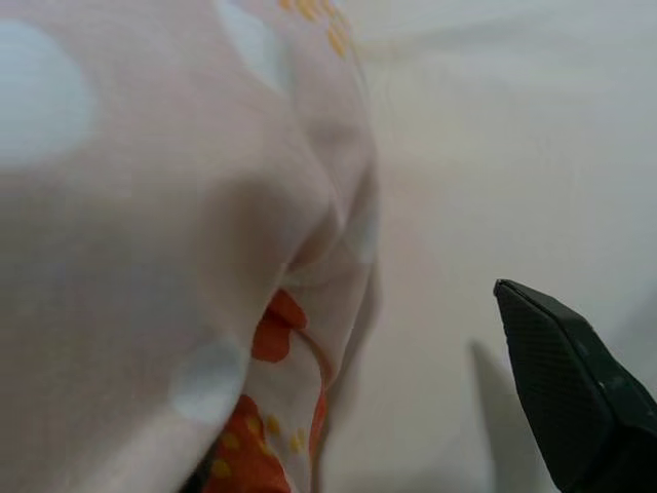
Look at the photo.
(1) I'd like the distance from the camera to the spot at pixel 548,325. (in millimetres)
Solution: approx. 84 millimetres
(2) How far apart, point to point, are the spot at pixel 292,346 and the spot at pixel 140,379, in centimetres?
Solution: approx. 4.9 centimetres
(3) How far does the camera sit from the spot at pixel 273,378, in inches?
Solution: approx. 3.8 inches
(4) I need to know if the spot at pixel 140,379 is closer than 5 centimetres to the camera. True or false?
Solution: false
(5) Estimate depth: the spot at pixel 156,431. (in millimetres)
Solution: approx. 60 millimetres
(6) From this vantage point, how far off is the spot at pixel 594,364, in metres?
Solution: approx. 0.074 metres
